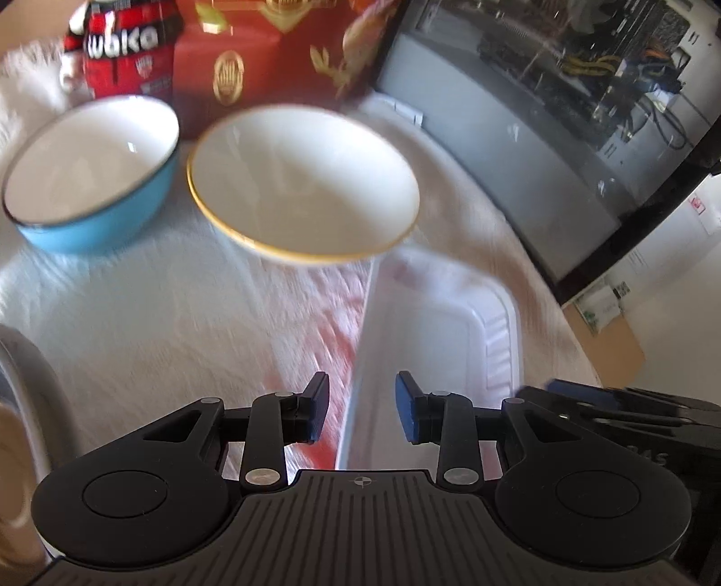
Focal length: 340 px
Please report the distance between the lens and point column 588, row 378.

The camera is 26.2 centimeters from point column 588, row 378.

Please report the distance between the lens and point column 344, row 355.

The camera is 20.4 centimeters from point column 344, row 355.

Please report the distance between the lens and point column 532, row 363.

The camera is 24.9 centimeters from point column 532, row 363.

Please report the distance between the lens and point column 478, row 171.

The camera is 30.1 centimeters from point column 478, row 171.

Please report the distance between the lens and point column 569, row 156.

The camera is 22.1 centimeters from point column 569, row 156.

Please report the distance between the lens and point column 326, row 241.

The camera is 24.6 centimeters from point column 326, row 241.

